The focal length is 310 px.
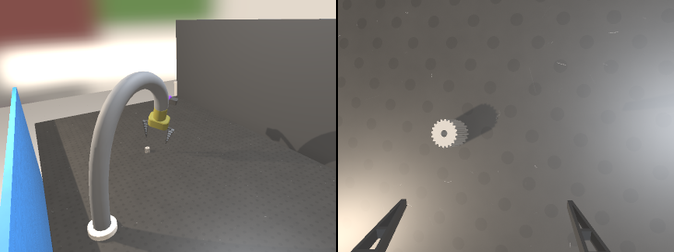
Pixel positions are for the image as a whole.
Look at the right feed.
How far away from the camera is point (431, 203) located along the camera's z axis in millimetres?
281

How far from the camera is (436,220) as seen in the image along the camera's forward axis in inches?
11.00

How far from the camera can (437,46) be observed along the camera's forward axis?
28.0cm

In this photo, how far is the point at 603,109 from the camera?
243 millimetres

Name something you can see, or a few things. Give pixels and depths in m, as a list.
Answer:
- gear (449, 133): 0.251 m

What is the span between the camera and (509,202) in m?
0.26
